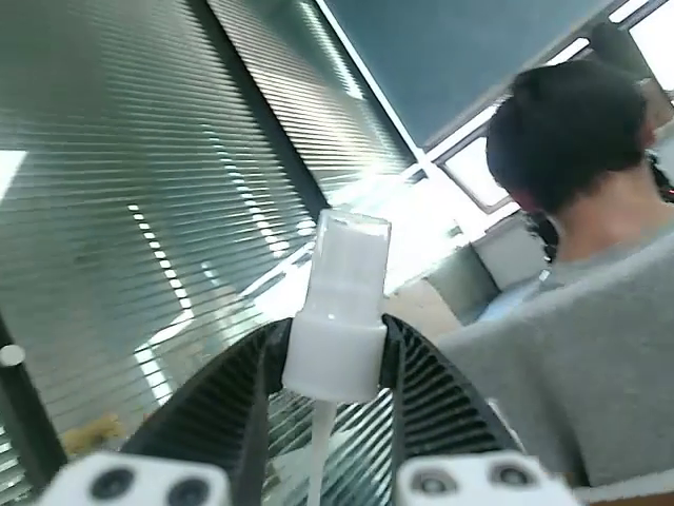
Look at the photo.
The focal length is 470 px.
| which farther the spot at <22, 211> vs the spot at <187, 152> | the spot at <187, 152> |
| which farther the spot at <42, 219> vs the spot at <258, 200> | the spot at <258, 200> |
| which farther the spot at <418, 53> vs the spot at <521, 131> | the spot at <418, 53> |
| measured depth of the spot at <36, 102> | 34.0 inches |
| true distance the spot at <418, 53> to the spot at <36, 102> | 56.9 inches |
